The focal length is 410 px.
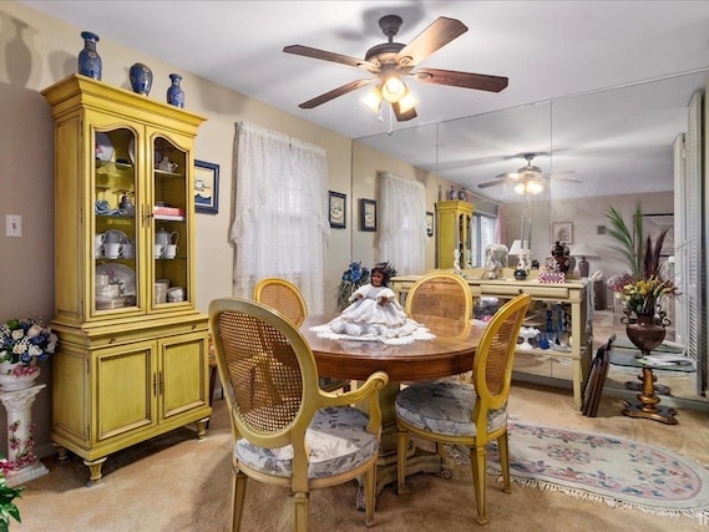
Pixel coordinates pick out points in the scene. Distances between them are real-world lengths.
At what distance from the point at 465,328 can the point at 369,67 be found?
4.96 feet

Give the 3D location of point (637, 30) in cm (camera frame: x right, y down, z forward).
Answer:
(167, -139, 246)

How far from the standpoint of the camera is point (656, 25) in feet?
7.90

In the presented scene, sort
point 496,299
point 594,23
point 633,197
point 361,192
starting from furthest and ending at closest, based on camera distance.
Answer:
1. point 361,192
2. point 496,299
3. point 633,197
4. point 594,23

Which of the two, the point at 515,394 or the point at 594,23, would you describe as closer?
the point at 594,23

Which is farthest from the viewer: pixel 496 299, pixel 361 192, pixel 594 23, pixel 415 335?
pixel 361 192

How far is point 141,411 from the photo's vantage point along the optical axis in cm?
224

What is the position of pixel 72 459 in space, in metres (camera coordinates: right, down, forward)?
(-1.56, 1.07, 2.28)

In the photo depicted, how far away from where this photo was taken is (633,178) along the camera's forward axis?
3.29 metres

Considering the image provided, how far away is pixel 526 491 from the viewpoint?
77.3 inches

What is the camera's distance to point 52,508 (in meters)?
1.82

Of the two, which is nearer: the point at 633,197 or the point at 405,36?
the point at 405,36

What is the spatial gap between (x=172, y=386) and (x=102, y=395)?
388mm

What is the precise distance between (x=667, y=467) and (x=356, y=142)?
3888 millimetres

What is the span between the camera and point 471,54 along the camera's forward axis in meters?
2.73

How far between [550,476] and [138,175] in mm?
2737

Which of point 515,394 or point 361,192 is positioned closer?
point 515,394

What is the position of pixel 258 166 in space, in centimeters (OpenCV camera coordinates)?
(-81, -84, 348)

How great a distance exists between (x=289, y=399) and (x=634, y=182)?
3263 mm

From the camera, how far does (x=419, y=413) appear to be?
1794 millimetres

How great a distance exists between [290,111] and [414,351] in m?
2.92

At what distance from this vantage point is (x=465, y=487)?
199cm

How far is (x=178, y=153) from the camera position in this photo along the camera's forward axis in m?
2.59
